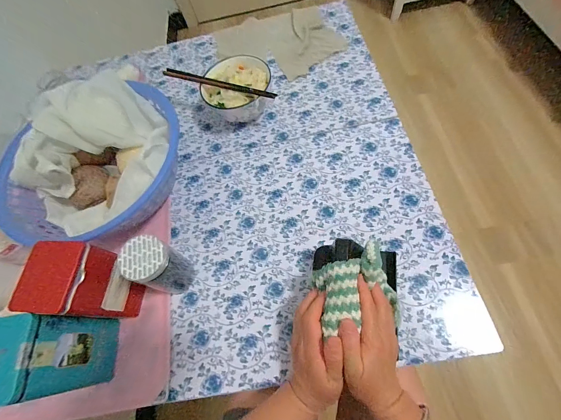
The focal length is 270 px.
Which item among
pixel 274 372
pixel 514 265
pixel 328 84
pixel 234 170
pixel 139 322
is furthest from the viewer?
pixel 514 265

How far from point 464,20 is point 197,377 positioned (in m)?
2.112

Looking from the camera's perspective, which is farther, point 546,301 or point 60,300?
point 546,301

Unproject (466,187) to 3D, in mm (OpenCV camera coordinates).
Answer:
(730, -90, 1040)

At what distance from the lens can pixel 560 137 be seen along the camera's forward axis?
1070mm

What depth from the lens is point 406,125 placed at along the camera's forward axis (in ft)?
3.907

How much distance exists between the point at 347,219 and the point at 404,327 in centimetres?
17.3

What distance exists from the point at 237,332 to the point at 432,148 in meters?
1.134

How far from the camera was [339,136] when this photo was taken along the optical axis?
1.655 feet

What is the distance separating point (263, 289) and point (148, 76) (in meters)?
0.600

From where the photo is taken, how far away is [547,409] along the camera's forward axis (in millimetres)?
748

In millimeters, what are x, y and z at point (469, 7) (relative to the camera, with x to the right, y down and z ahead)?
(1096, -1175, 1535)

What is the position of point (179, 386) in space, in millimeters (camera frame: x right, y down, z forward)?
(-140, 245, 368)

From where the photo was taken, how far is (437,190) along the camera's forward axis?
40.78 inches

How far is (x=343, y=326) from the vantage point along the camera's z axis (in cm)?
28.3

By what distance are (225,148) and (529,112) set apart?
1363 mm

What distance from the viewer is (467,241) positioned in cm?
94.4

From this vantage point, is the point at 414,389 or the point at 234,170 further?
the point at 414,389

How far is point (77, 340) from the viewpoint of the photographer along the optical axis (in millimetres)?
330

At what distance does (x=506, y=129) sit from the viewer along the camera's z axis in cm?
113.6

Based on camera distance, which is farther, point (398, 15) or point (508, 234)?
point (398, 15)

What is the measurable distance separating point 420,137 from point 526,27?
33.71 inches

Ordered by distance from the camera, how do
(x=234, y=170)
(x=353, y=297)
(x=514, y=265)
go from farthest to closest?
(x=514, y=265) > (x=234, y=170) > (x=353, y=297)
